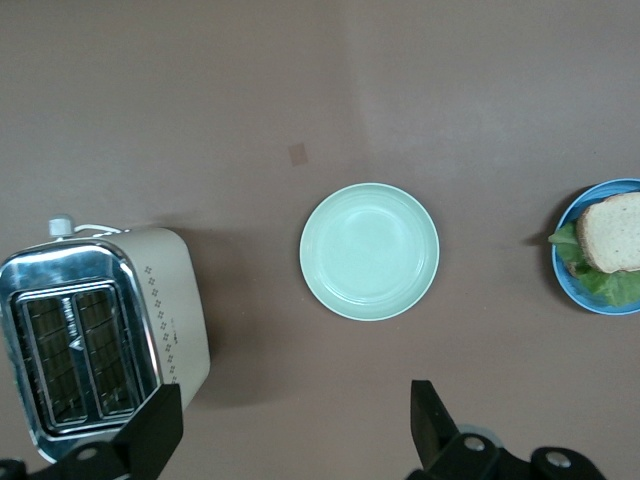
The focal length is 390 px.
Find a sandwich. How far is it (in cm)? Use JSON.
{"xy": [596, 245], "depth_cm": 51.5}
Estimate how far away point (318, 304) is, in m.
0.587
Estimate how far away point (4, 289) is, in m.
0.397
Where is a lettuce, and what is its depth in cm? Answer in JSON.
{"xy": [618, 287], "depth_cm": 54.4}
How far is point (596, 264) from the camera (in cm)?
51.6
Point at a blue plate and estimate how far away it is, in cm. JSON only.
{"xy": [370, 249], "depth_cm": 56.7}
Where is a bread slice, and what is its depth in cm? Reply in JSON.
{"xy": [607, 227], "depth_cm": 51.6}
